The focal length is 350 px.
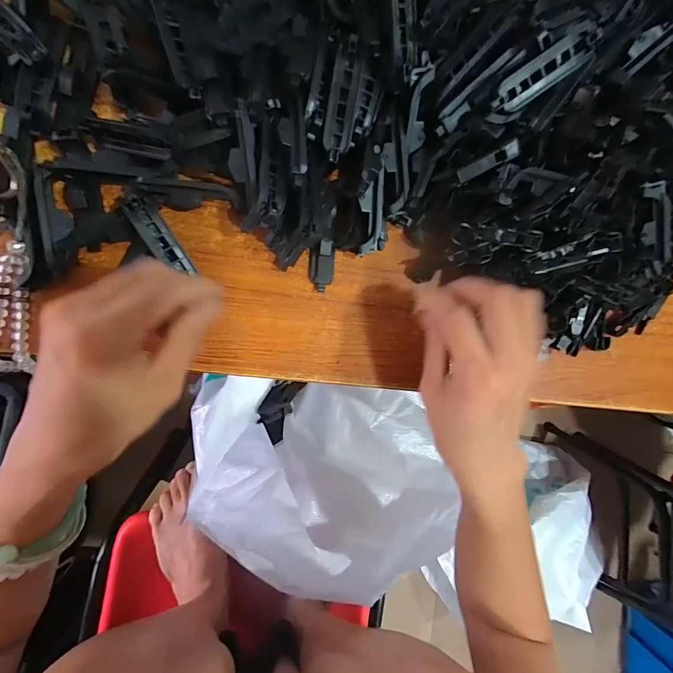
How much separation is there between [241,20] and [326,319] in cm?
18.5

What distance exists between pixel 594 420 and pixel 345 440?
3.965ft

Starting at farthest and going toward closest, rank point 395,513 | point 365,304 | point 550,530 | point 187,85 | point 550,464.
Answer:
1. point 550,464
2. point 550,530
3. point 395,513
4. point 365,304
5. point 187,85

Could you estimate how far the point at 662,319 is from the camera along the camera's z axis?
1.058 ft

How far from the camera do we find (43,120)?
0.224m

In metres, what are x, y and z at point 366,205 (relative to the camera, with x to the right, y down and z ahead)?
(0.022, -0.096, 0.255)

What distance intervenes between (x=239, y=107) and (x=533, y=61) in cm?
18.2

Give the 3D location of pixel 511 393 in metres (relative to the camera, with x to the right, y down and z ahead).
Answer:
(0.098, 0.032, 0.194)

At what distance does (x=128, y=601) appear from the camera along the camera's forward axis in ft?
1.389

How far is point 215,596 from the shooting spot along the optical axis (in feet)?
1.277

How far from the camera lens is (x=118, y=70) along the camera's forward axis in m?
0.208

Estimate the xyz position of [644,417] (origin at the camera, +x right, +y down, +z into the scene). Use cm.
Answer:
(101.2, 26.5, 114.2)

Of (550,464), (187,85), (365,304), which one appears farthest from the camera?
(550,464)

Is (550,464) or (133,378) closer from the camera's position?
(133,378)

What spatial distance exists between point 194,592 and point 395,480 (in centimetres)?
27.8

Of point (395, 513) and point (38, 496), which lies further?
point (395, 513)

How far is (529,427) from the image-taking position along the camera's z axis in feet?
3.182

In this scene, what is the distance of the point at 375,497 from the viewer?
1.578 ft

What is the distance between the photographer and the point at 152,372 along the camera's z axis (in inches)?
6.68

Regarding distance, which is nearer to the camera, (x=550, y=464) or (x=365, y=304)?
(x=365, y=304)

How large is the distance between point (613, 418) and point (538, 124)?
137.4cm

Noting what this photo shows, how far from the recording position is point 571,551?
757 mm

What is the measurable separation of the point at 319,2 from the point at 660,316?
0.381 meters
